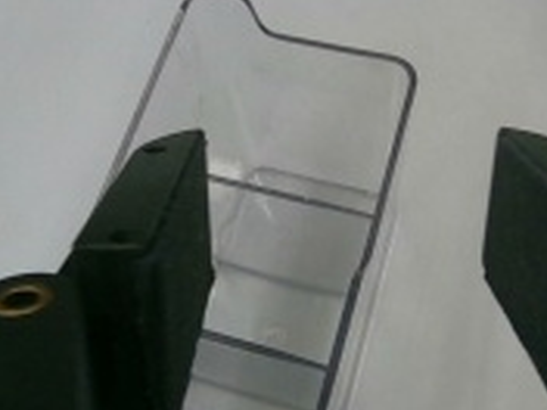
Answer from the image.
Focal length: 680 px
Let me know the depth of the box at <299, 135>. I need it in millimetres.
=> 272
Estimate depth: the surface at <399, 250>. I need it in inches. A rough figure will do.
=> 10
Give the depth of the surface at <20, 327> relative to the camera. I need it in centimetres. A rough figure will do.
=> 7
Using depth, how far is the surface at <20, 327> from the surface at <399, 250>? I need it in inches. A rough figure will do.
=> 7
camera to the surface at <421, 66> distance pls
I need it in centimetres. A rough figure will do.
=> 28
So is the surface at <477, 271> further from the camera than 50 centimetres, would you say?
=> No
